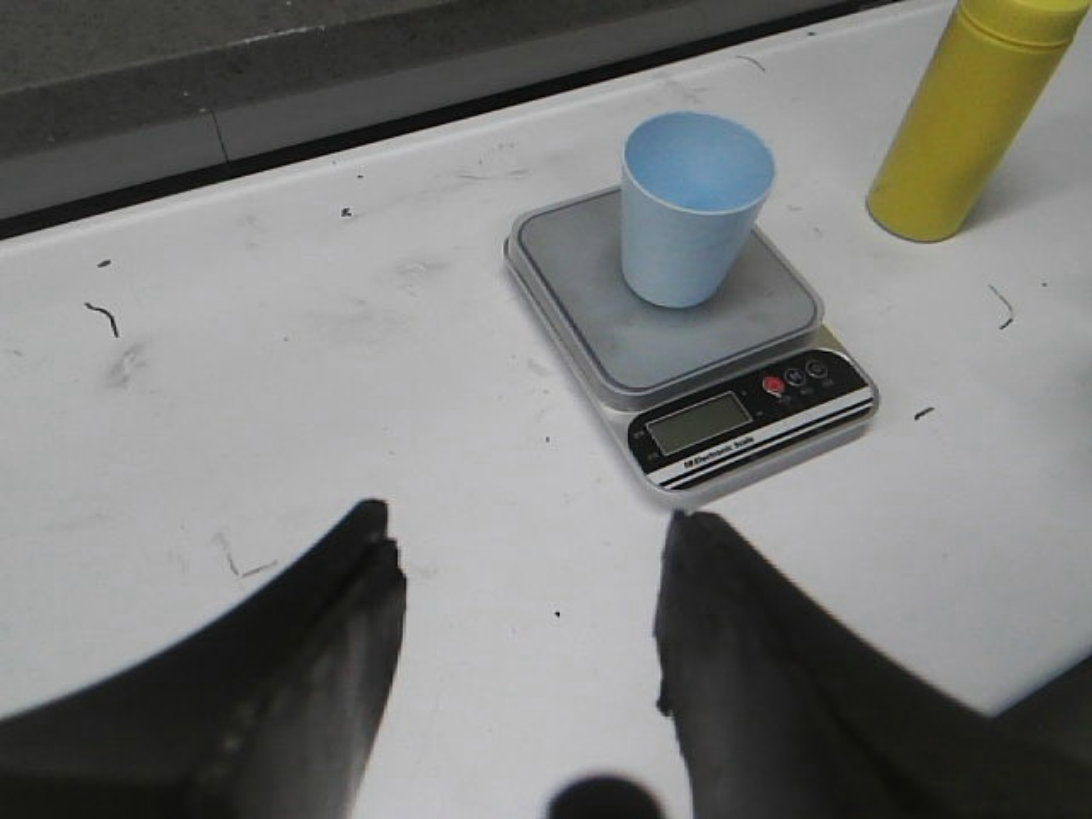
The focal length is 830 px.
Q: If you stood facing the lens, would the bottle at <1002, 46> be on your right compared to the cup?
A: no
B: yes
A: A: no
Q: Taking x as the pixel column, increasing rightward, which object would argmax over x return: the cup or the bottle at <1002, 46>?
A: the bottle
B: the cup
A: A: the bottle
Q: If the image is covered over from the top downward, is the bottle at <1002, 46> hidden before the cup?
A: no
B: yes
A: B: yes
